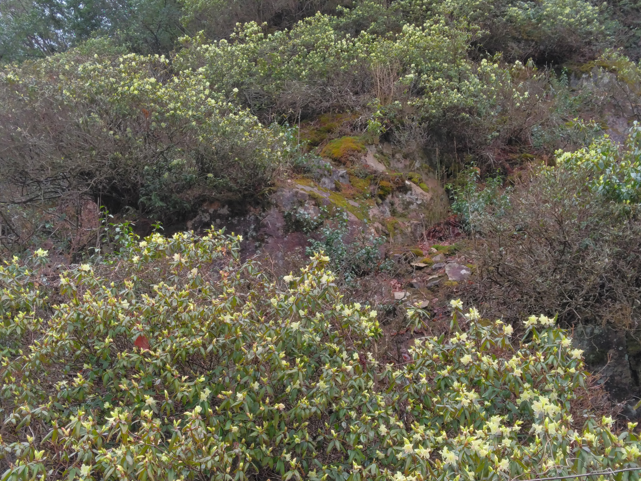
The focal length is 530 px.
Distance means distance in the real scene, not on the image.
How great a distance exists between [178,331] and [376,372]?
3.96 feet

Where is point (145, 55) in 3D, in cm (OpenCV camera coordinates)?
(-394, -413, 1244)

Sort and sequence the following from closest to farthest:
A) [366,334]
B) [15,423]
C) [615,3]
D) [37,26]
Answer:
[15,423]
[366,334]
[615,3]
[37,26]

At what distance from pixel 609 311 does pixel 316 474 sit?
9.78ft

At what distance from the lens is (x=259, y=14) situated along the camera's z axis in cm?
1101

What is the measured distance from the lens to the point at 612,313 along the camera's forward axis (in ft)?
14.0

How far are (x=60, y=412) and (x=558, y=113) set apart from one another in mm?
7717

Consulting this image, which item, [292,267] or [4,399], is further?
[292,267]

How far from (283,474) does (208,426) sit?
47 centimetres

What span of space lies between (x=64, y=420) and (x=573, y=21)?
972cm

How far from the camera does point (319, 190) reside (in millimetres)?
6812

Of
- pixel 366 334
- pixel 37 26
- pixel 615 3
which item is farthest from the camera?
pixel 37 26

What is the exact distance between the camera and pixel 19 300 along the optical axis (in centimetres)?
377

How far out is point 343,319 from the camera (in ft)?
11.1

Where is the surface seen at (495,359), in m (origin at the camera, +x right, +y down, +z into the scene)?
(1.04, 0.71, 3.12)

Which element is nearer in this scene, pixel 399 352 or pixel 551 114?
pixel 399 352

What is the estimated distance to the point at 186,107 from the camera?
20.8 ft

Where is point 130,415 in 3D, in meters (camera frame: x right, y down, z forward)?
(-0.98, 0.91, 2.70)

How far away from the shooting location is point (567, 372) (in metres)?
2.92

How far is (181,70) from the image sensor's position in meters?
8.13

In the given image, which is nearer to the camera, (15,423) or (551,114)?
(15,423)

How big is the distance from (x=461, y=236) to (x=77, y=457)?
17.5 ft

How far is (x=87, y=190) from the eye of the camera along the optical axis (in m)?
6.46
